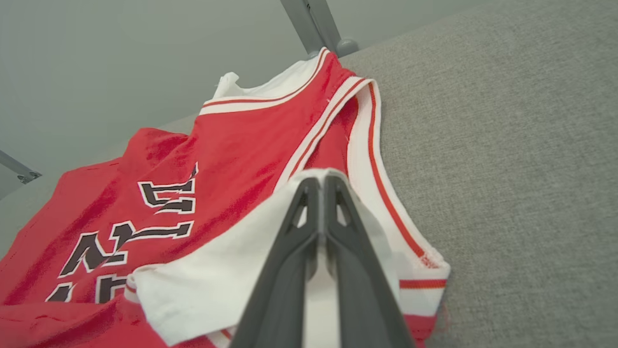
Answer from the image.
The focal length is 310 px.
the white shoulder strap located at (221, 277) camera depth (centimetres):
15
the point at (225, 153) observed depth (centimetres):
24
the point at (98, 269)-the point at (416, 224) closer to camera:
point at (416, 224)
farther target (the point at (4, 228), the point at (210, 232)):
point at (4, 228)
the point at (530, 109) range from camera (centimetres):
17
